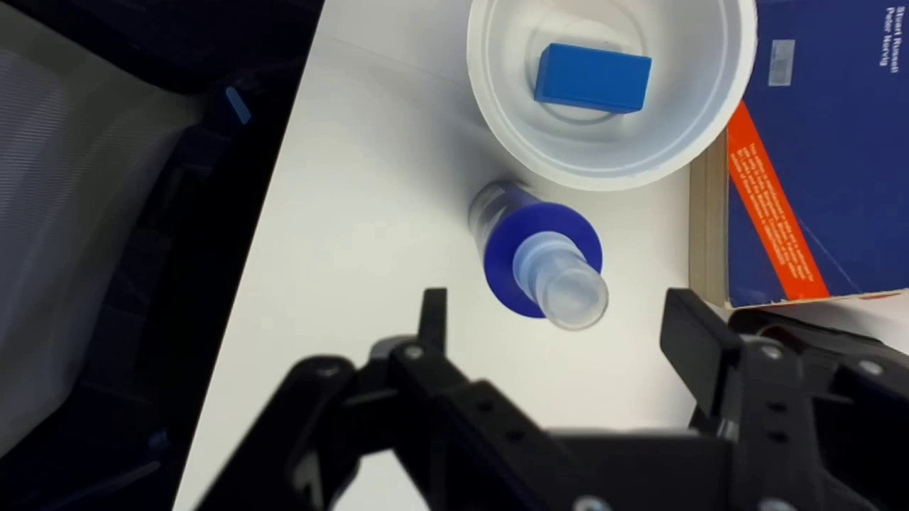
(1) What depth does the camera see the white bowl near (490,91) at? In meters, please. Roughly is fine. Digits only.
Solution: 0.29
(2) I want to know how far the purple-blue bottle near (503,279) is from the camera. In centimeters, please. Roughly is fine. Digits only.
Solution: 23
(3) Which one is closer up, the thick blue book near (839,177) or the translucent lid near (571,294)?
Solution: translucent lid
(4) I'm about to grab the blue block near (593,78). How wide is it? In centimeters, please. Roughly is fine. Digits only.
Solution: 3
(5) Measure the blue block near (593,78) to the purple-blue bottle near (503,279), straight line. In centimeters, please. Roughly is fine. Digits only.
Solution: 15
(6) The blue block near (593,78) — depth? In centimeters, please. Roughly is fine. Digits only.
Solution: 30
